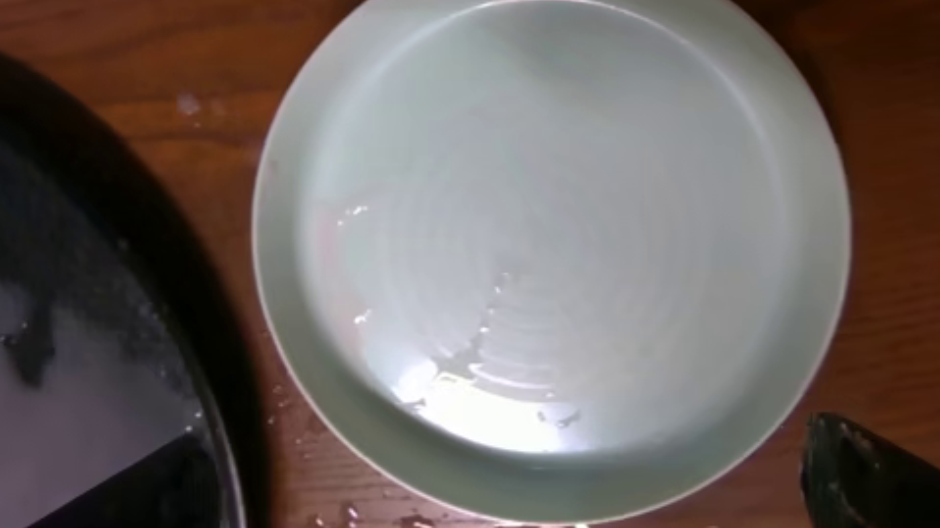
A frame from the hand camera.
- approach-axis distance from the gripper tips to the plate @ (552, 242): 13.3cm
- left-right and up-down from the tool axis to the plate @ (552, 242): 2.0cm right; 2.2cm down
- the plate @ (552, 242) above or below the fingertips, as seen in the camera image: above
